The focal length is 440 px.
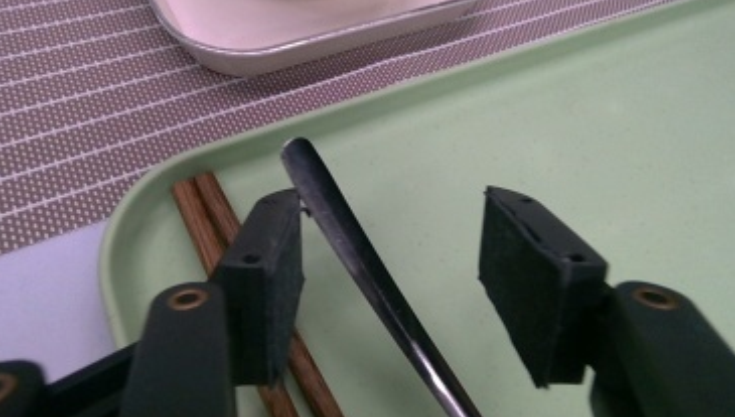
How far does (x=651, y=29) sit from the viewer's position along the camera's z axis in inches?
8.69

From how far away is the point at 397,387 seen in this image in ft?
0.393

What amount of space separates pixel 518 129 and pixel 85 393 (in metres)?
0.161

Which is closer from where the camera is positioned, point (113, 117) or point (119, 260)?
point (119, 260)

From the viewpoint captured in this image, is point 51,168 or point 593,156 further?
point 593,156

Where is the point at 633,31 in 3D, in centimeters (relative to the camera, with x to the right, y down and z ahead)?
(12.8, -8.6, 21.3)

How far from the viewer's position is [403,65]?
0.180 meters

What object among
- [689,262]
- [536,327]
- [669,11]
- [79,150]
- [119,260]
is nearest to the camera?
[536,327]

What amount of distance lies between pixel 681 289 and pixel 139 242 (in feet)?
0.575

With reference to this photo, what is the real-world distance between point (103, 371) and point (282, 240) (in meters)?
0.033

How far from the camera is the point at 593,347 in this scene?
0.242 feet

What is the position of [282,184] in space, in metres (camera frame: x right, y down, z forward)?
(-0.028, -0.008, 0.141)

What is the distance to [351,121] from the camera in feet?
0.503

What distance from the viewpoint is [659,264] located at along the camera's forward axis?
0.156 m

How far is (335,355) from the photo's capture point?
0.120m

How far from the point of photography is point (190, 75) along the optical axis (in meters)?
0.157

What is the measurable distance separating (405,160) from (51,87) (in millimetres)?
125

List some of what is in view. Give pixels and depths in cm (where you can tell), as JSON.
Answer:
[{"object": "spoon", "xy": [375, 283], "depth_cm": 8.6}, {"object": "chopsticks", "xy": [224, 232]}]
